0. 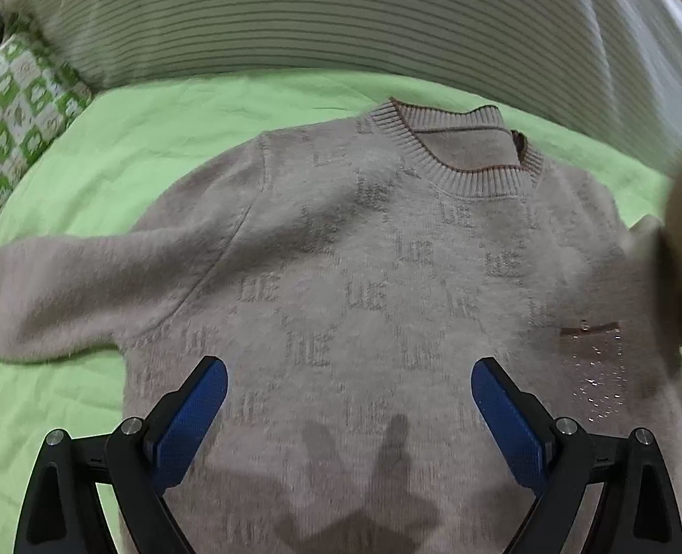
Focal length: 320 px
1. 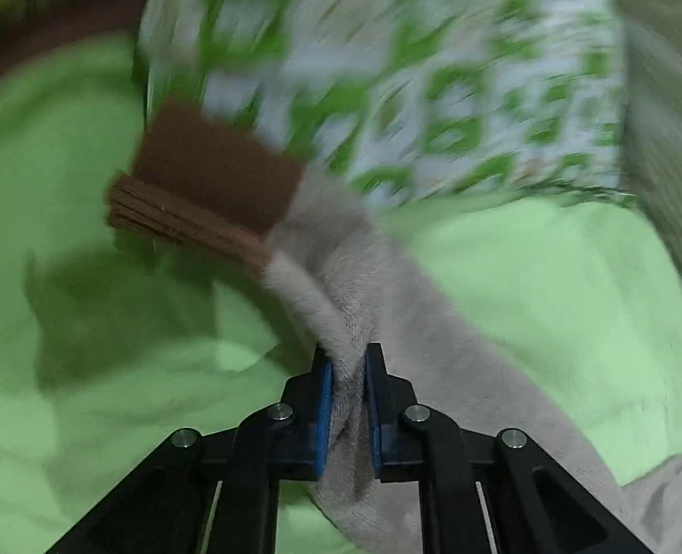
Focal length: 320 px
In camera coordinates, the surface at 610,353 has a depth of 15.0 cm.
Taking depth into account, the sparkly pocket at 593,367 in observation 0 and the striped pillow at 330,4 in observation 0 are 38.4 cm apart.
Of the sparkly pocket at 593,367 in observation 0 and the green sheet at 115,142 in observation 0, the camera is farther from the green sheet.
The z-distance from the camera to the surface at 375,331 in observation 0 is 19.2 cm.
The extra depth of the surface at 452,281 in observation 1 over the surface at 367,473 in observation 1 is 5.1 cm.
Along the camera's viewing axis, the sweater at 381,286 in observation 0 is 20.6 cm out.
